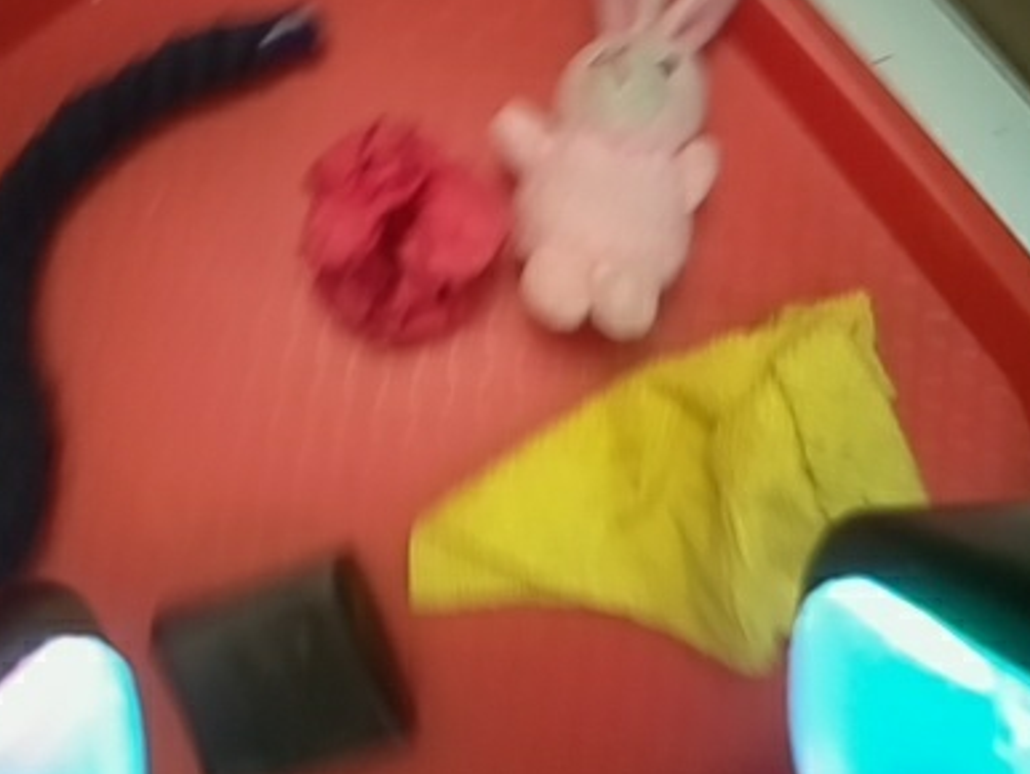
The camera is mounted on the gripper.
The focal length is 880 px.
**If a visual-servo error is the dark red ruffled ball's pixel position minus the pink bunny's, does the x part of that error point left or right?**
left

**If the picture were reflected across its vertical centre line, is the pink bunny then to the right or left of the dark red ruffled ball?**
left

